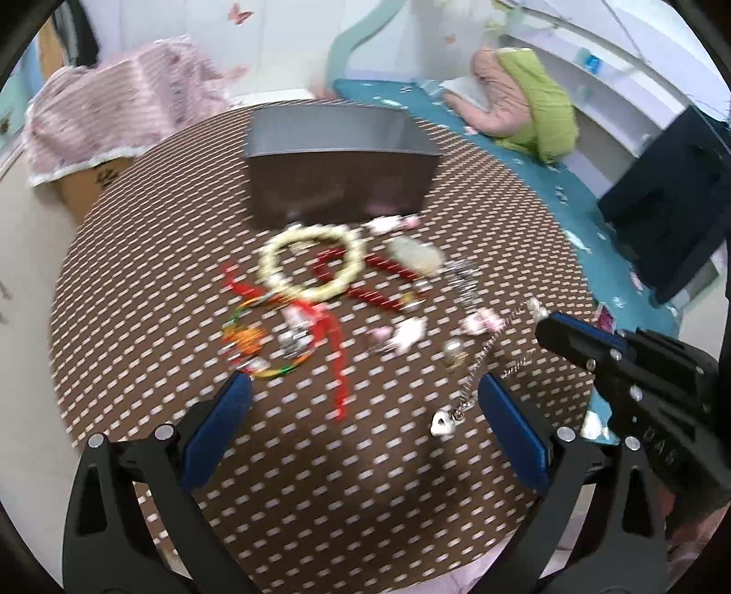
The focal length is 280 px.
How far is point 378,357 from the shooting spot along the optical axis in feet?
0.573

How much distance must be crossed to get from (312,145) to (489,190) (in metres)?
0.218

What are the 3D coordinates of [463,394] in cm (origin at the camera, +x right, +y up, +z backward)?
(6.6, -6.6, -16.9)

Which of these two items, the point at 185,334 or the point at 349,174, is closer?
the point at 185,334

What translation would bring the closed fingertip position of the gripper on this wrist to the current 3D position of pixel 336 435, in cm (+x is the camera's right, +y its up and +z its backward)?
(-1.6, -4.5, -1.4)

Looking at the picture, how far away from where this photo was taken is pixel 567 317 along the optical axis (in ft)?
0.402

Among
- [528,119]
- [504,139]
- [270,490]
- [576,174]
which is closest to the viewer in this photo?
[270,490]

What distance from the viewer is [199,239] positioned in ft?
0.660

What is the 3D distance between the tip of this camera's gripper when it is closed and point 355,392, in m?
0.038

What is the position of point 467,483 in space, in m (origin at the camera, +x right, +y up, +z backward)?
(0.064, -0.117, -0.136)

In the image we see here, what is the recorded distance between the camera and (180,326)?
16.1 centimetres

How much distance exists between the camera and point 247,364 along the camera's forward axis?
15.7 cm

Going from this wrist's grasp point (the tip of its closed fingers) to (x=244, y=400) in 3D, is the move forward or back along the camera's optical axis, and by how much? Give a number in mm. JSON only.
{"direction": "back", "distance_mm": 30}

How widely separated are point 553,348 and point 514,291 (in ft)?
0.362

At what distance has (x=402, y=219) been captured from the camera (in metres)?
0.242

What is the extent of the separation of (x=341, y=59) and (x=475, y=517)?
1.750 meters

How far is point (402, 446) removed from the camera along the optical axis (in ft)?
0.480

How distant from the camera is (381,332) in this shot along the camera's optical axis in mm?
184

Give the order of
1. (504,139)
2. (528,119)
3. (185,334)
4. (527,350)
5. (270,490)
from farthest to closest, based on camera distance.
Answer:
(504,139), (528,119), (527,350), (185,334), (270,490)

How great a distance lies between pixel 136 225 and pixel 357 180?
21.6 cm

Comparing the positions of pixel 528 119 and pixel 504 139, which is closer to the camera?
pixel 528 119

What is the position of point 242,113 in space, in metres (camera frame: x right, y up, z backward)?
(-0.190, 0.282, -0.338)

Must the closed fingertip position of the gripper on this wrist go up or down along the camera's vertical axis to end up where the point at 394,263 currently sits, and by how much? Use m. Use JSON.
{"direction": "up", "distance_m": 0.059}

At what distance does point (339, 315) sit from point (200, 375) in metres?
0.100

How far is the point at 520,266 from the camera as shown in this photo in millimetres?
245

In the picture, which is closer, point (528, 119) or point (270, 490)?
point (270, 490)

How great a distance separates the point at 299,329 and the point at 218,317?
57mm
